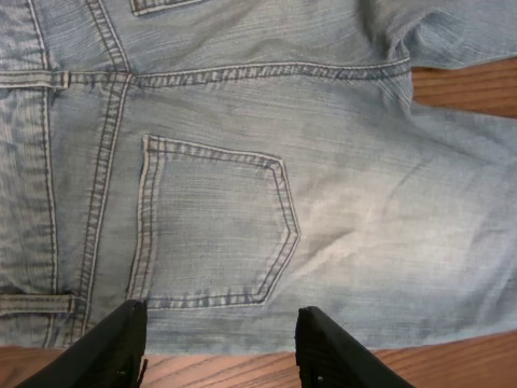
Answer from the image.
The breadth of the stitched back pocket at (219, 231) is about 0.131 meters.
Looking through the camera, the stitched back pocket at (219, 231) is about 0.279 meters away.
